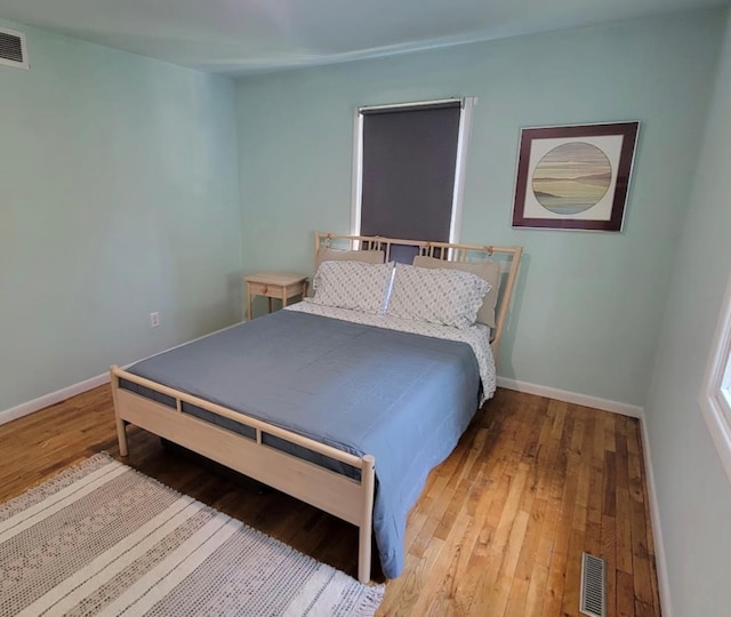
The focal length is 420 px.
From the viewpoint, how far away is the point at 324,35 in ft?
8.55

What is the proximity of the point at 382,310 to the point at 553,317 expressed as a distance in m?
1.20

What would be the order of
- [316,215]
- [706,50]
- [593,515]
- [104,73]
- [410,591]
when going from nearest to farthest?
[410,591] → [593,515] → [706,50] → [104,73] → [316,215]

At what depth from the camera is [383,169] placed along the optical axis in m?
3.31

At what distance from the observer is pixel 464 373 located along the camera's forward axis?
2.30 meters

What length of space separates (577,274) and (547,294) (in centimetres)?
23

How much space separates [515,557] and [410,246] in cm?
224

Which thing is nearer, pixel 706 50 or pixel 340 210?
pixel 706 50

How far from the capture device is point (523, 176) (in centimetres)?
283

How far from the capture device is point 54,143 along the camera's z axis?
8.56 feet

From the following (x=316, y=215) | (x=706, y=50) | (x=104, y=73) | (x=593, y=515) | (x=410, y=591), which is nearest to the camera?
(x=410, y=591)

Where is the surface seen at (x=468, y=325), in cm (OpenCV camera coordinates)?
(68, 11, 275)

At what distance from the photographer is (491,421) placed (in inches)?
108

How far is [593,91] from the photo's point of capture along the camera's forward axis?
2562mm

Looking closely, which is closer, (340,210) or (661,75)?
(661,75)

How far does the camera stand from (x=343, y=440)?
4.98 feet

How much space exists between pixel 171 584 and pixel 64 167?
8.33 ft

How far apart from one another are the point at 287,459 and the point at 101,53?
2931 millimetres

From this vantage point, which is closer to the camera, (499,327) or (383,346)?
(383,346)

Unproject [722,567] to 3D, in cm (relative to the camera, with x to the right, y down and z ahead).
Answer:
(90, 65, 105)

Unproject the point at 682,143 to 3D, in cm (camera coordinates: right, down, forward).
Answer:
(182, -95, 240)

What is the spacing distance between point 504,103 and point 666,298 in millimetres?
1620

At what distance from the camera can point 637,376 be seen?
2.75 meters
